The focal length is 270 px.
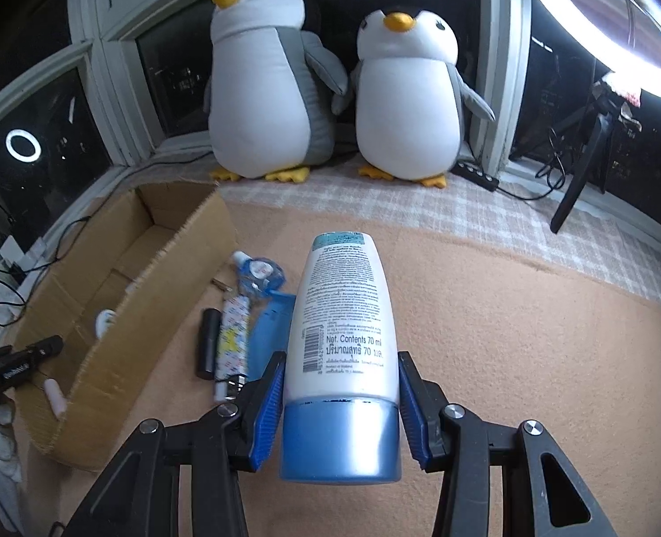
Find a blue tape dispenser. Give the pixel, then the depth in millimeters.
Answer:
(259,277), 204 millimeters

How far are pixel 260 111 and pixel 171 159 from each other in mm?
332

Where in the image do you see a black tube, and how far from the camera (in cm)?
[208,343], 17.3 cm

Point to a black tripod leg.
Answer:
(579, 175)

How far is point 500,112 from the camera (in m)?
0.244

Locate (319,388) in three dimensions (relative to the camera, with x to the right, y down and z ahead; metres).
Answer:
(-0.004, 0.041, 0.088)

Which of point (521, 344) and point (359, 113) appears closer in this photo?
point (521, 344)

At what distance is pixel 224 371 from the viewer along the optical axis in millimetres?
157

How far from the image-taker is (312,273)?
132 mm

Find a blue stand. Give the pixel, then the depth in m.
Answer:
(270,334), 0.185 m

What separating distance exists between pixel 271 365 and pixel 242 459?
1.80 inches

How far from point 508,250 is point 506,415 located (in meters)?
0.156

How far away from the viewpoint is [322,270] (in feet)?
0.426

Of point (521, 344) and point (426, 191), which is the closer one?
point (521, 344)

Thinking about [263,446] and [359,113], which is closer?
[263,446]

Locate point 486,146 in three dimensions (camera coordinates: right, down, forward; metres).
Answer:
(0.203, -0.166, 0.294)

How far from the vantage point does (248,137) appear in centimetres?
28.5

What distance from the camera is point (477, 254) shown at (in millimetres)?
220

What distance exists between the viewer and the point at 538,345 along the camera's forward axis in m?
0.157

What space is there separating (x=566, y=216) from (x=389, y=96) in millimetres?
234

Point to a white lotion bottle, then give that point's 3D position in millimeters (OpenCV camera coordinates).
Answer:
[346,321], at (6, 21, 106)

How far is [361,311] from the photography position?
0.359 feet

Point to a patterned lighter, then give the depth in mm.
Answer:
(235, 339), 173 mm
